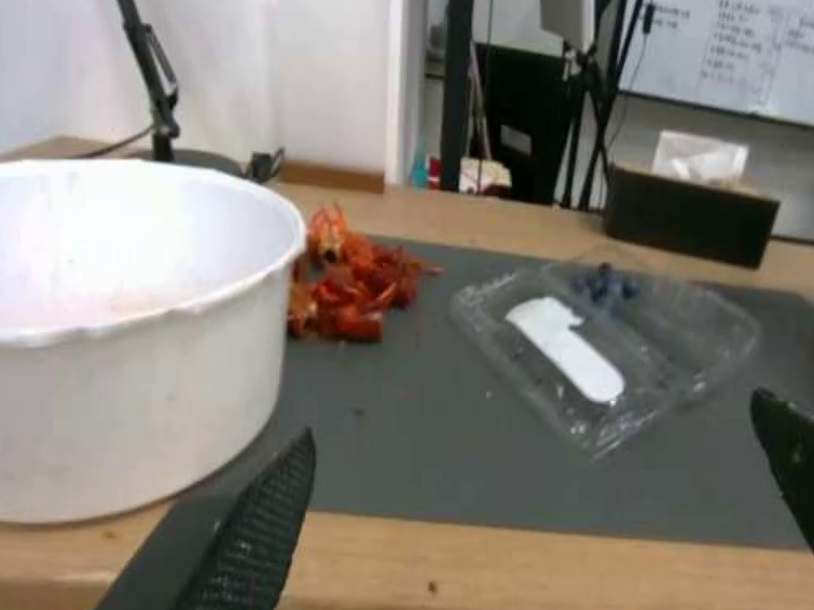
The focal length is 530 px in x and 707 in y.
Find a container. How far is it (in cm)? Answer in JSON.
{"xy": [128, 279], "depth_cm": 39.1}
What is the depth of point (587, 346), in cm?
42.7
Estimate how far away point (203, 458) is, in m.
0.285
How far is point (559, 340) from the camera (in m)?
0.432
